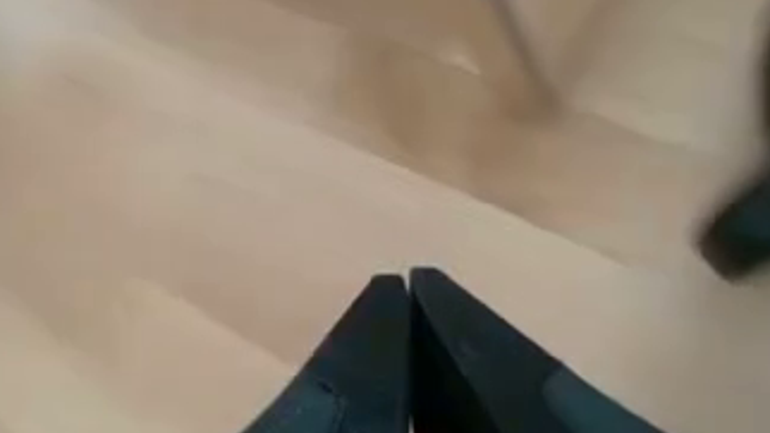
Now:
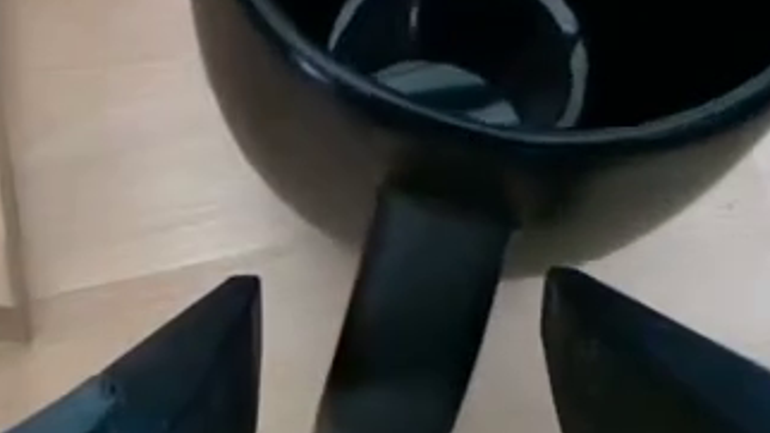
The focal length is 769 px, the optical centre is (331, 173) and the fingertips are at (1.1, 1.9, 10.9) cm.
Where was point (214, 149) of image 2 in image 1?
[723, 75]
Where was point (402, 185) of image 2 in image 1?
out of view
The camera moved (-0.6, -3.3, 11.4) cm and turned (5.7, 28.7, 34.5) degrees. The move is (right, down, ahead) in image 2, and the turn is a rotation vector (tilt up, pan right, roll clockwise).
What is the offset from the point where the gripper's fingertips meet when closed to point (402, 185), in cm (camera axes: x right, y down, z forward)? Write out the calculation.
In image 1: out of view, so can't triangulate
Estimated depth ≈ 9.1 cm
Right of the camera = (x − centre x) × depth ÷ focal length = (402 − 331) × 9.1 ÷ 769 = 0.8 cm
Down from the camera = (y − centre y) × depth ÷ focal length = (185 − 173) × 9.1 ÷ 769 = 0.1 cm
From the fingertips = (right, down, depth) − fingertips = (0.8, 0.1, 9.1) − (1.1, 1.9, 10.9) = (-0.3, -1.8, -1.8) cm
Between the fingers? no
